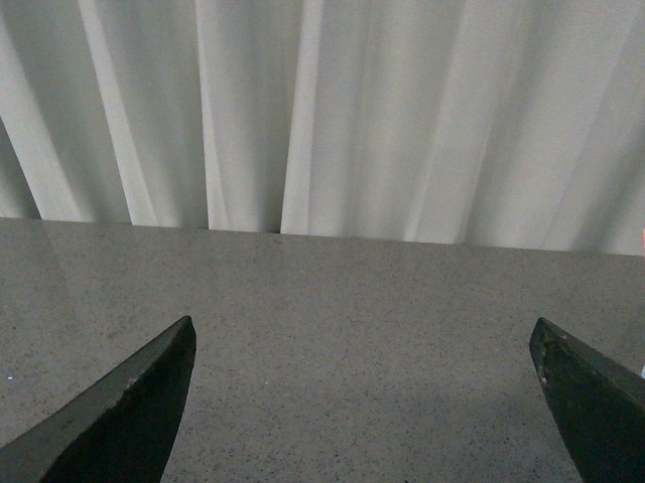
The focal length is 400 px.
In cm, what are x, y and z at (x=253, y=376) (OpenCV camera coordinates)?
(-7.1, 13.4, 41.6)

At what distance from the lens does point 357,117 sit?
56.6 cm

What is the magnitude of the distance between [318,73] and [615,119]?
0.40m

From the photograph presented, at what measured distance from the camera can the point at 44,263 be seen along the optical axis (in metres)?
0.59

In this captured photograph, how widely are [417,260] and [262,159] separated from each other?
284mm

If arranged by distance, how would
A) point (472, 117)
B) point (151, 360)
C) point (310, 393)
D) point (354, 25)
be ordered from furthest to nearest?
1. point (472, 117)
2. point (354, 25)
3. point (310, 393)
4. point (151, 360)

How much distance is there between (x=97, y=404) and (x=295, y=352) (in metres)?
0.39

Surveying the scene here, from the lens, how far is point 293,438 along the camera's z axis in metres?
0.36

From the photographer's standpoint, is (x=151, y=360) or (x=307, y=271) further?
(x=307, y=271)

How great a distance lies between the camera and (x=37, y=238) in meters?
0.66

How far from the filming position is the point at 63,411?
6.7 centimetres

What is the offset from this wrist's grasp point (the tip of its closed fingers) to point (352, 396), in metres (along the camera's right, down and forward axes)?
(0.021, 0.126, 0.293)

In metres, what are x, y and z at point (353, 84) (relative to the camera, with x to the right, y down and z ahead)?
(0.041, -0.218, 0.535)

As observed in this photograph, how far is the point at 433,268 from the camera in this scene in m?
0.60

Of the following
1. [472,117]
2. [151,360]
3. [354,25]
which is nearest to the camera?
[151,360]

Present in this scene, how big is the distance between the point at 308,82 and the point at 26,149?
44.8 cm

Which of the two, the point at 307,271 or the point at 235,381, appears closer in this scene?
the point at 235,381

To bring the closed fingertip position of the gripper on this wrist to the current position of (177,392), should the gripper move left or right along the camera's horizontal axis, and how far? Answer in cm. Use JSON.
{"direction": "left", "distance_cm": 4.1}

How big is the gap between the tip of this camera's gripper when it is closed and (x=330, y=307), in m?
0.42

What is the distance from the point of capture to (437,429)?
36.5cm

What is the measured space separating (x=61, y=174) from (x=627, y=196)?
34.41 inches

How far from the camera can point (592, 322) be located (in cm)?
49.7

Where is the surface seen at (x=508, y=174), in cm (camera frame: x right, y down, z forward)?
(27.6, -10.8, 59.5)

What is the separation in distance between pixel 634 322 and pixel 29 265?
83.0 centimetres

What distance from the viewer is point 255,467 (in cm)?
33.3

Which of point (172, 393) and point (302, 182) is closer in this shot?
point (172, 393)

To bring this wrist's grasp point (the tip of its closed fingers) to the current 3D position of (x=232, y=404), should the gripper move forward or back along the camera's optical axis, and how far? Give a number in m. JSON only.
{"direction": "forward", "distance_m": 0.285}
